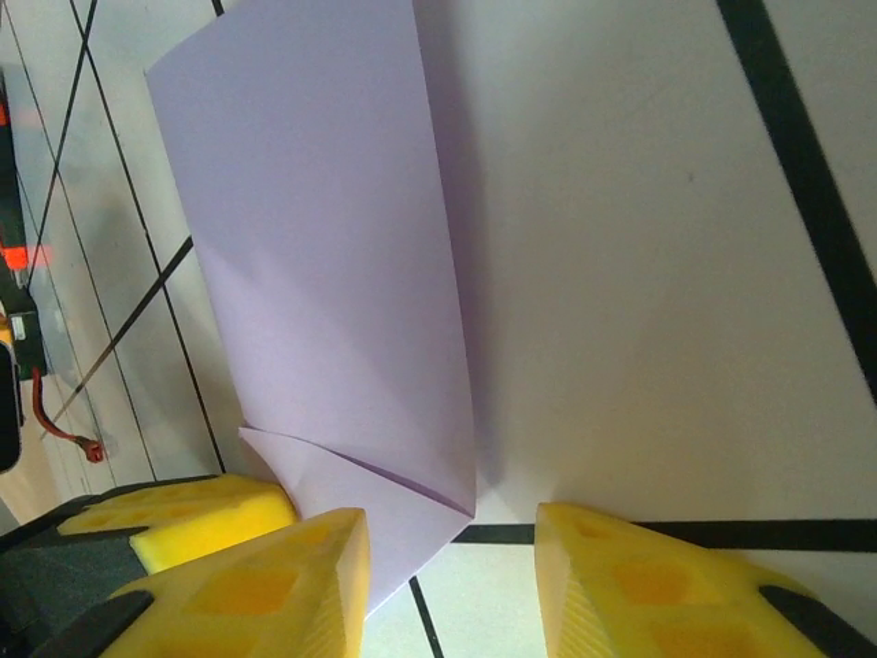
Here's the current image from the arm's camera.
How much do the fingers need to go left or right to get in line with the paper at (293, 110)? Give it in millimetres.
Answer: Left 33 mm.
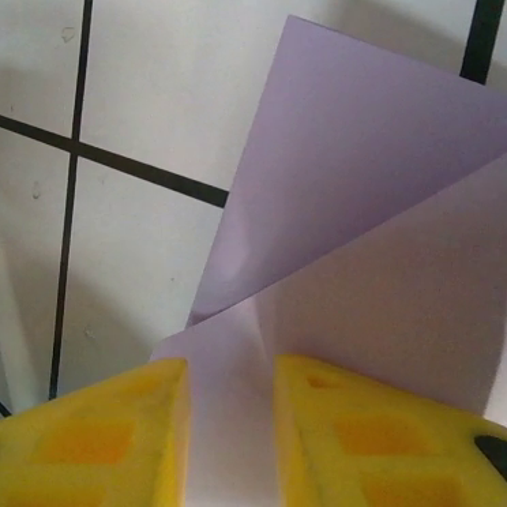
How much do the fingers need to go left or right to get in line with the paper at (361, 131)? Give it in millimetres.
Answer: Right 22 mm.
